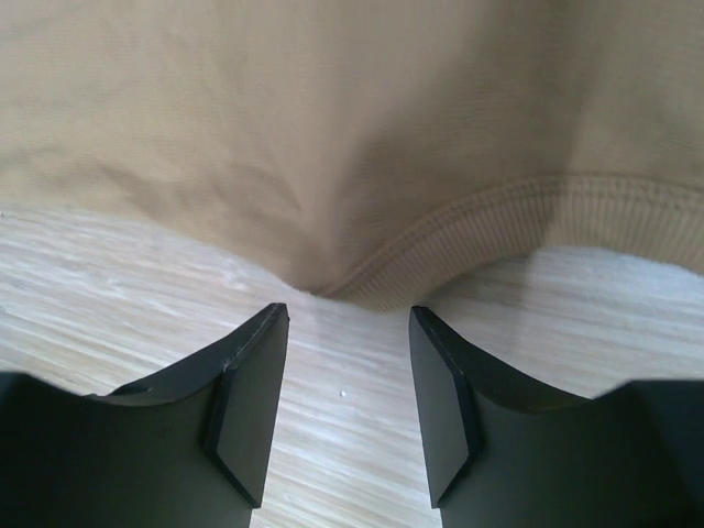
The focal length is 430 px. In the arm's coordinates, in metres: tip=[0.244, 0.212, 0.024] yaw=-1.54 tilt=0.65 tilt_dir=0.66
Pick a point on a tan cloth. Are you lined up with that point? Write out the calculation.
Tan cloth: at (375, 149)
Spot straight below the gripper: (349, 311)
Offset right in the picture ≈ 0.010 m
Offset up in the picture ≈ 0.057 m
Picture right, in the arm's axes = (cos(yaw), sin(yaw)) = (cos(-1.54), sin(-1.54)) = (0.031, -1.000)
Picture up, in the arm's axes = (-sin(yaw), cos(yaw)) = (1.000, 0.031)
Move = offset right * picture right + offset up * picture up = 0.010 * (0.031, -1.000) + 0.057 * (1.000, 0.031) = (0.057, -0.008) m
Goal = tip + move = (0.244, 0.212) + (0.057, -0.008) = (0.301, 0.204) m
Distance to move = sqrt(0.057^2 + (-0.008)^2) = 0.058 m
Lined up (within 0.02 m)? 0.058 >= 0.02, so no
